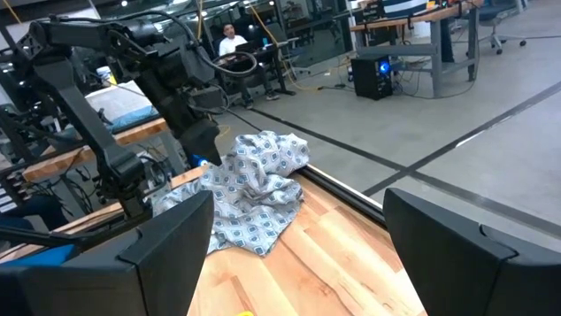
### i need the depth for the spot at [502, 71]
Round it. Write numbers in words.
eleven feet

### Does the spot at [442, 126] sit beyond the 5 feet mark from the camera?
yes

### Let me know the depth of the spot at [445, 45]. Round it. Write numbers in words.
ten feet

